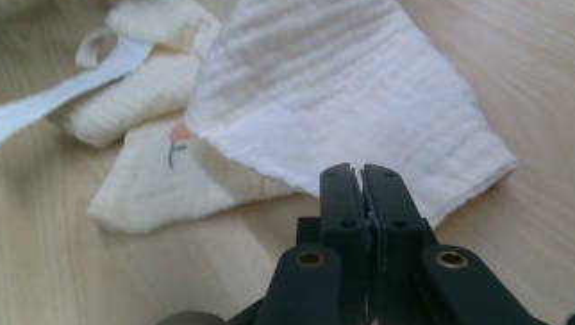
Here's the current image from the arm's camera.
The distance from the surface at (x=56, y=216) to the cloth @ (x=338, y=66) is 14.8 cm.
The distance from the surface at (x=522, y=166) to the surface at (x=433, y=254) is 10.0 cm.
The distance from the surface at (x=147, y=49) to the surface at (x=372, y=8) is 12.6 cm.
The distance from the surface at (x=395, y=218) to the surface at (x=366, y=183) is 1.8 cm.
